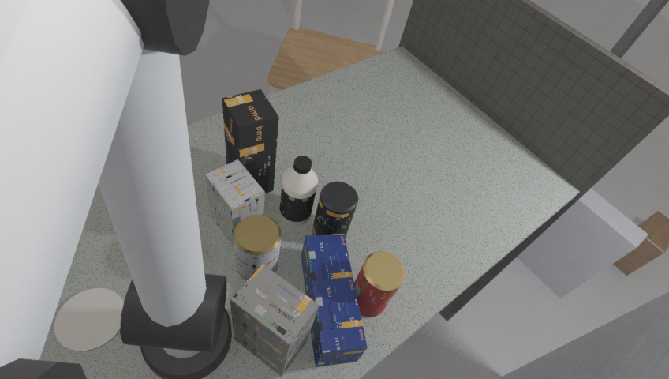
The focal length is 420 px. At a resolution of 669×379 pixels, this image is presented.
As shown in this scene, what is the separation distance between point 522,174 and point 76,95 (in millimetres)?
977

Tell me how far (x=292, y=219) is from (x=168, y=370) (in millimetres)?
319

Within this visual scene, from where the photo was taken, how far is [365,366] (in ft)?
2.19

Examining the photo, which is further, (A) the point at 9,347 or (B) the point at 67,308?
(B) the point at 67,308

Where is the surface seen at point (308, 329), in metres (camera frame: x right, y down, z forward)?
(-0.037, 0.201, 0.603)

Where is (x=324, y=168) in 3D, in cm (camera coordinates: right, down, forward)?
(-2.1, -4.5, 90.0)

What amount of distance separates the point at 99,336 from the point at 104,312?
0.123ft

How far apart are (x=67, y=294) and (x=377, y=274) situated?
489 mm

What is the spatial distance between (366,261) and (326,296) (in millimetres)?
82

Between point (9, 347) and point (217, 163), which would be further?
point (217, 163)

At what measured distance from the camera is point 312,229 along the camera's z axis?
792mm

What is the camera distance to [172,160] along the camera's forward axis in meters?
0.33

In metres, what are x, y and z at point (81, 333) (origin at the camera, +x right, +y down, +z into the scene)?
(-0.379, 0.216, 0.627)

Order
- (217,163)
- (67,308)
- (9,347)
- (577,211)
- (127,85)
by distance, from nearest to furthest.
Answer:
(9,347)
(127,85)
(67,308)
(217,163)
(577,211)

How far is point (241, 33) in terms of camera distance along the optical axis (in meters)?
2.56

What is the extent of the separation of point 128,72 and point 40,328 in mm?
128

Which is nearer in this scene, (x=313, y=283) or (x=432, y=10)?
(x=313, y=283)

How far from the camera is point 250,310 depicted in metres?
0.53

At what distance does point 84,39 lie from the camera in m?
0.19

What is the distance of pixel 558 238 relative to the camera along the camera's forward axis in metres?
1.68

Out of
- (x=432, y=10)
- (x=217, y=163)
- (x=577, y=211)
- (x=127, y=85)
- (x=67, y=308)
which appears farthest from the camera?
(x=577, y=211)

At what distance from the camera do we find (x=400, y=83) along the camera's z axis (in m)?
1.12

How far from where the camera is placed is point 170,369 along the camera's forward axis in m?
0.59
